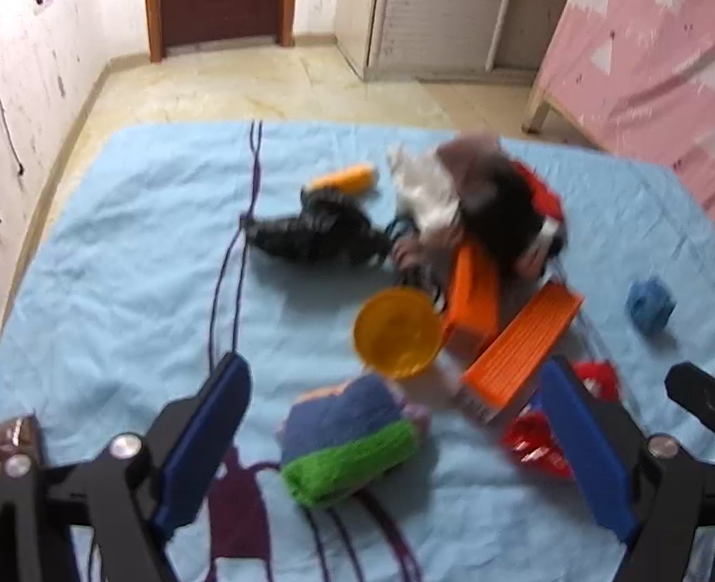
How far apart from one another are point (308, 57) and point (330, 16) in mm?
349

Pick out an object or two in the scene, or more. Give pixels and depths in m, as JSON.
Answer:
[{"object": "yellow lid", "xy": [397, 333], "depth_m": 0.196}, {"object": "red wrapper", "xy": [539, 436], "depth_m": 0.168}]

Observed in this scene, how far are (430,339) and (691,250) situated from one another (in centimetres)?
28.8

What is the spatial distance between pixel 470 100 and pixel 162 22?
1883 millimetres

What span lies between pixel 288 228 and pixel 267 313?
0.151 feet

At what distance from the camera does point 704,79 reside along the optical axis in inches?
37.57

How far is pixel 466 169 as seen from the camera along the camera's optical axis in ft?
0.618

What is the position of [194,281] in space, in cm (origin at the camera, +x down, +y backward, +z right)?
(-0.4, -22.7, -9.2)

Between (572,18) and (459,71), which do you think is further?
(459,71)

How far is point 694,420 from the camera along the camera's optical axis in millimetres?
185

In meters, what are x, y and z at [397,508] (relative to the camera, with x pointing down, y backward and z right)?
(0.091, -0.160, 0.015)

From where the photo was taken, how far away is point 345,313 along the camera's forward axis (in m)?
0.225

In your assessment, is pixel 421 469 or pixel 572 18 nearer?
pixel 421 469

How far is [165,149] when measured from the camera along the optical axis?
0.981 feet

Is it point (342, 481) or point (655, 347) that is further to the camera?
point (655, 347)

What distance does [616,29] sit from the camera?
1.209m

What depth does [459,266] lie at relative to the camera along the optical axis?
21.7cm

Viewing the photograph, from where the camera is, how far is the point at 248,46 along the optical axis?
2.261 meters
